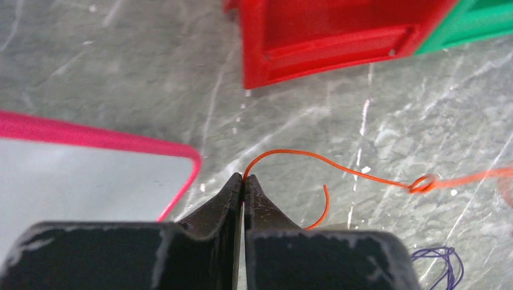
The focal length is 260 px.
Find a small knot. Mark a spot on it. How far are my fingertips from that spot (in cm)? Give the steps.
Where the fingertips would meet: pixel (245, 177), depth ≈ 14.9 cm
Small knot: pixel (415, 188), depth ≈ 25.5 cm
Ahead = object depth - fingertip depth = 25.5 - 14.9 = 10.6 cm
Right of the fingertips ≈ 16.3 cm
Down from the fingertips ≈ 2.4 cm
Total distance = sqrt(ahead^2 + right^2 + down^2) = sqrt(10.6^2 + 16.3^2 + 2.4^2) = 19.6 cm
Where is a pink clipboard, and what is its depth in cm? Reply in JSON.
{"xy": [84, 173], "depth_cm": 9.4}
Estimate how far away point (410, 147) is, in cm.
24.0
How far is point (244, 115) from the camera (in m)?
0.20
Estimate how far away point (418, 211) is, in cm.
26.4
